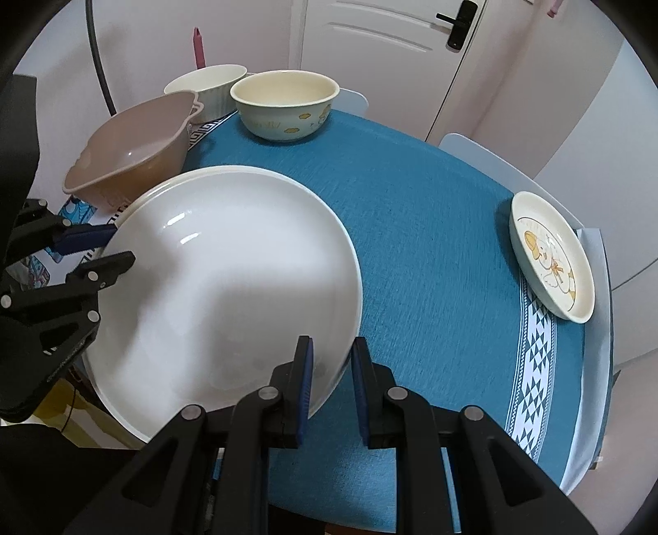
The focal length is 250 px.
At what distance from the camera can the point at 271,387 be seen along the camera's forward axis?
0.252ft

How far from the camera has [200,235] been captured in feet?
0.51

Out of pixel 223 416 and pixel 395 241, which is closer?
pixel 223 416

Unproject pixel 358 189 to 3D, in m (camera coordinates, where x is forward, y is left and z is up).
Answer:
(0.210, -0.028, 0.078)

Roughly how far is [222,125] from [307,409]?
11.76 inches

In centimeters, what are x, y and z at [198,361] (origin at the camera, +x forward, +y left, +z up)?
(13.2, 7.9, -5.0)

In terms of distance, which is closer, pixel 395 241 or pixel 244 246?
pixel 244 246

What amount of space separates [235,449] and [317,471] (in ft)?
0.33

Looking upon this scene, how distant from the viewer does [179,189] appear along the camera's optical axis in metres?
0.14

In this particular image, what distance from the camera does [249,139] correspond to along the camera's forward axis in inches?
8.93

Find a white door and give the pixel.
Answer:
(390, 49)

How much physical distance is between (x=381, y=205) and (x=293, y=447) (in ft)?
0.63

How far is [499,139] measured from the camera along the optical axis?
56.1cm

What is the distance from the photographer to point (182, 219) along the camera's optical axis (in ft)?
0.50

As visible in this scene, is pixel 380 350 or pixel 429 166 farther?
pixel 429 166

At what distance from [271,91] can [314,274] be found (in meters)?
0.23

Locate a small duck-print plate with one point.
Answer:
[551, 255]

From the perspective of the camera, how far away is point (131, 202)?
16.4 centimetres

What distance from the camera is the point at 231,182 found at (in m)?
0.15
